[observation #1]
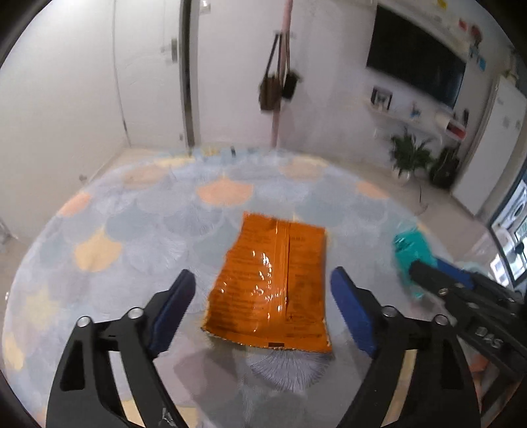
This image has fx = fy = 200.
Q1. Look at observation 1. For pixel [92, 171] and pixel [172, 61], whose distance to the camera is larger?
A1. pixel [92, 171]

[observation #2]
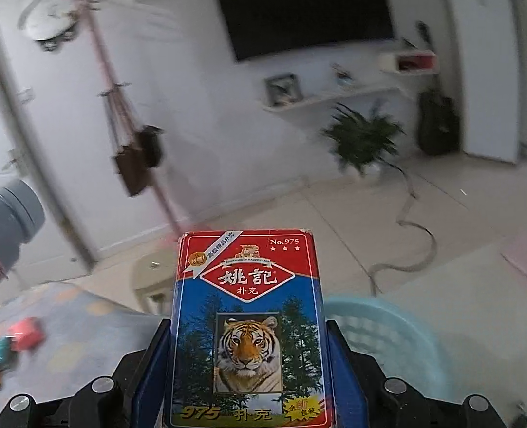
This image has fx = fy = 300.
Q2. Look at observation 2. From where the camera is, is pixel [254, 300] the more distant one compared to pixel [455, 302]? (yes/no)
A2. no

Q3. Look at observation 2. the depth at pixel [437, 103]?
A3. 70.6 inches

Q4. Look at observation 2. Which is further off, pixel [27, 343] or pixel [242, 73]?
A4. pixel [242, 73]

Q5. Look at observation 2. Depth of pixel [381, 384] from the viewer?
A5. 2.8 inches

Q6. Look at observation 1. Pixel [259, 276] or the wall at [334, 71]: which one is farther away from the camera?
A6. the wall at [334, 71]

